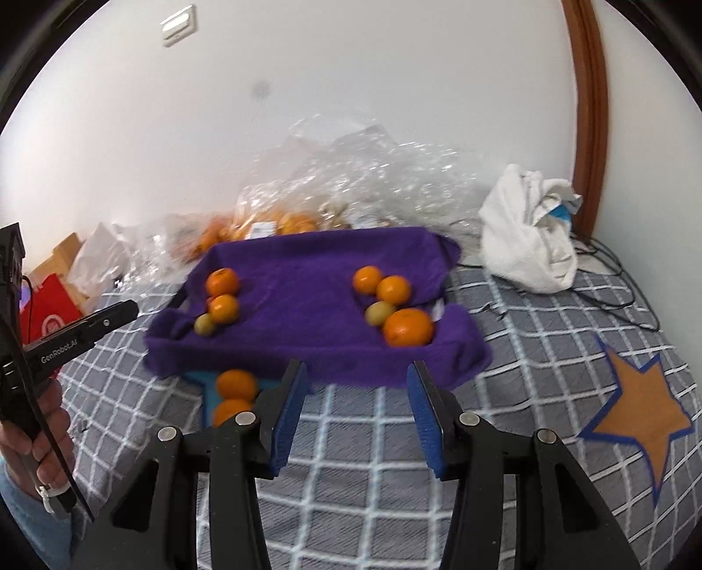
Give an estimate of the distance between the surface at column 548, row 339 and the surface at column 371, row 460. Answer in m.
0.204 m
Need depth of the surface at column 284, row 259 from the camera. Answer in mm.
380 mm
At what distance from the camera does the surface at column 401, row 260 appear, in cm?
34.5 cm
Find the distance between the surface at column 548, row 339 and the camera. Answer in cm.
22.1 cm
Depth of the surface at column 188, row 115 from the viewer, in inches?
15.0 in
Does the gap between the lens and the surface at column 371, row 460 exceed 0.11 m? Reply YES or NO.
YES
